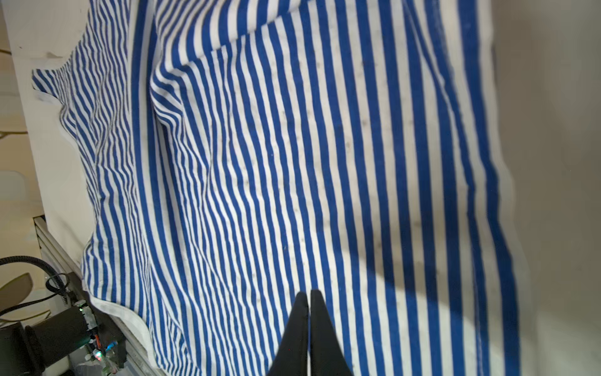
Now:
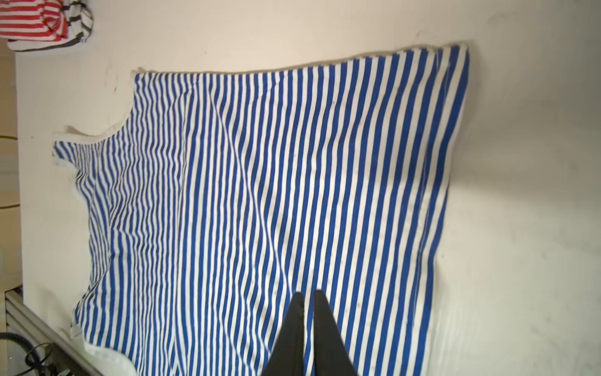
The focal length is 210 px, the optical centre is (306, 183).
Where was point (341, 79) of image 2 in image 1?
out of view
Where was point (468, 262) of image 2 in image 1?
out of view
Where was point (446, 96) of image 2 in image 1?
out of view
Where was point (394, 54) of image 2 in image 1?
out of view
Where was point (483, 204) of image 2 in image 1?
out of view
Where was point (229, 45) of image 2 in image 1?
out of view
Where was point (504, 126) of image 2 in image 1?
out of view
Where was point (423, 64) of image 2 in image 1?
out of view
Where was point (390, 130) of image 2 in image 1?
out of view
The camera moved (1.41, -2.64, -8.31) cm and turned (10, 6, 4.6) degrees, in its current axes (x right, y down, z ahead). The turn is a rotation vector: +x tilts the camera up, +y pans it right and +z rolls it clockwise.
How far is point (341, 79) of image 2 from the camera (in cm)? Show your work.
Same point in image 1: out of view, so can't triangulate
Estimated depth ≈ 17.3 cm
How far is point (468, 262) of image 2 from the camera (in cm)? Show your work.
Same point in image 1: out of view, so can't triangulate
Estimated depth ≈ 14.9 cm
